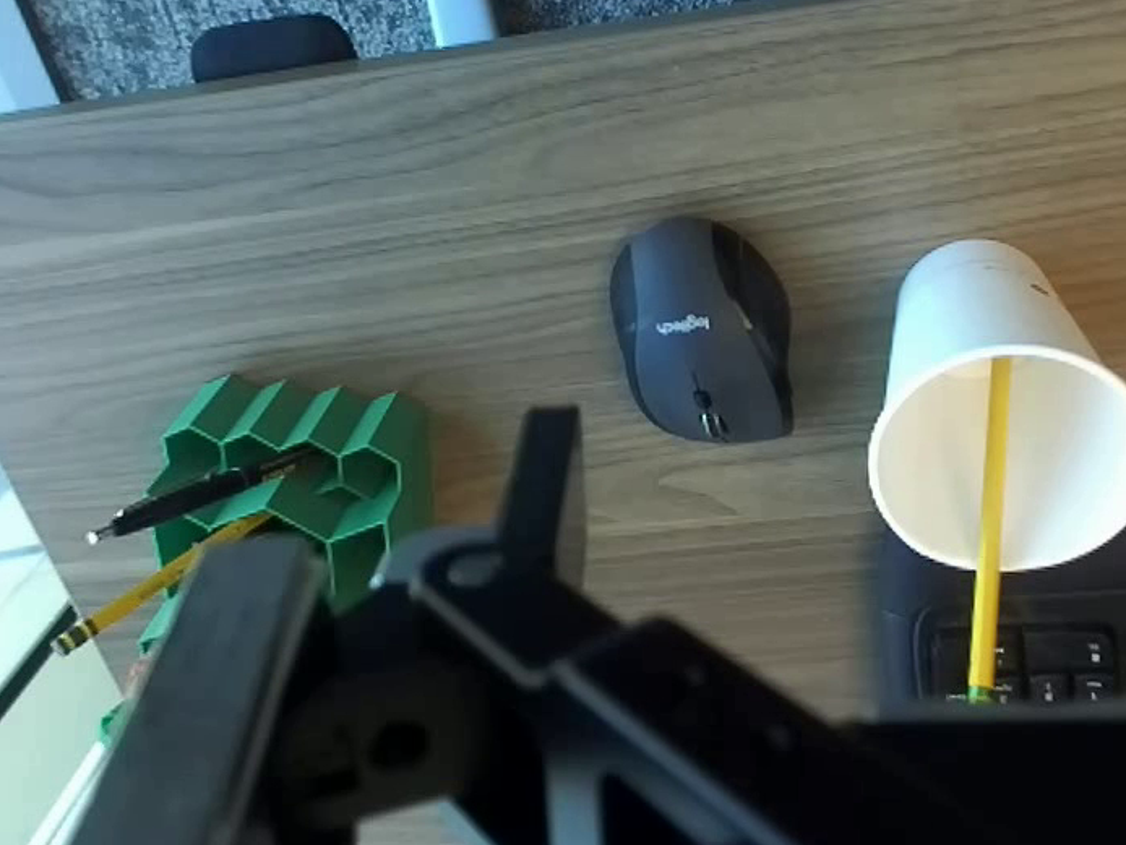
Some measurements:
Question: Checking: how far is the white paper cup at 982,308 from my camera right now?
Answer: 40.5 cm

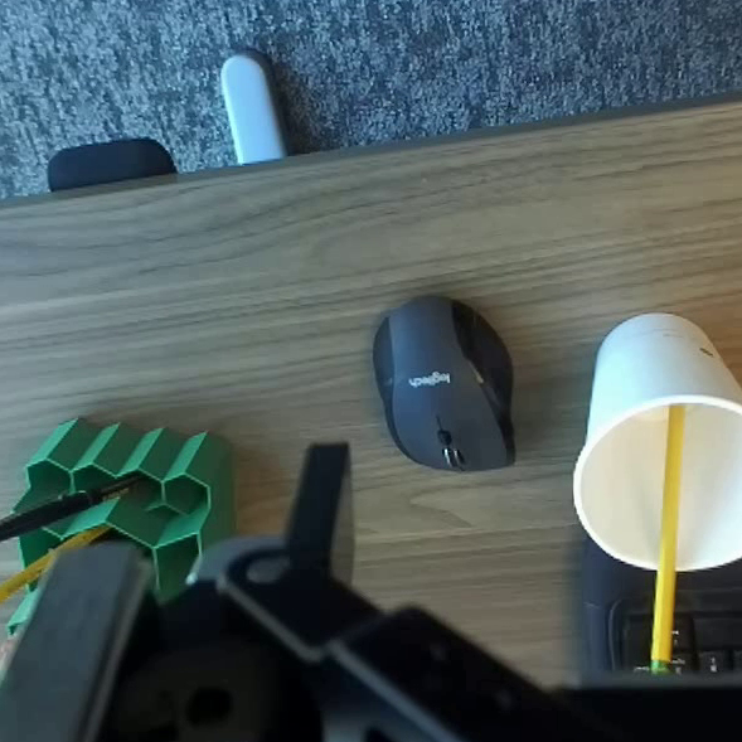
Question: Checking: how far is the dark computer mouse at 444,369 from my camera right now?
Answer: 45.2 cm

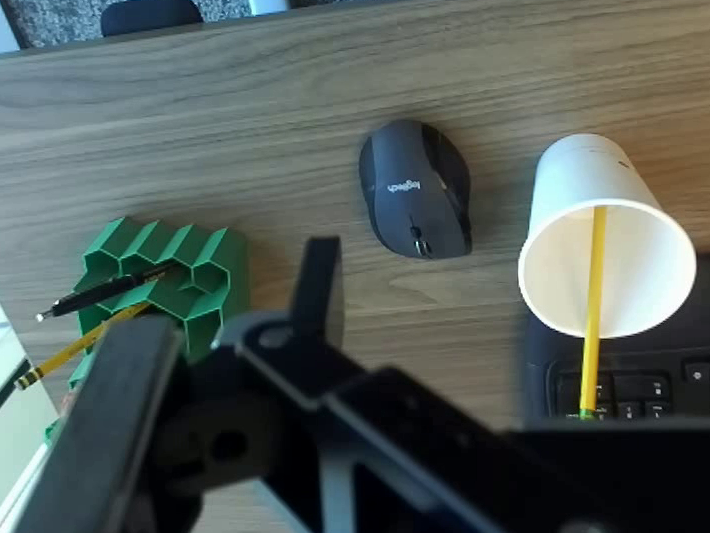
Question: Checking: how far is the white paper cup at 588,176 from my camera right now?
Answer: 40.3 cm

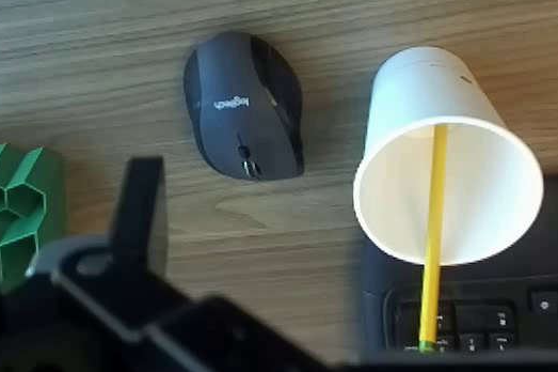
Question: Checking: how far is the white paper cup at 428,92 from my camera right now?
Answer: 40.5 cm

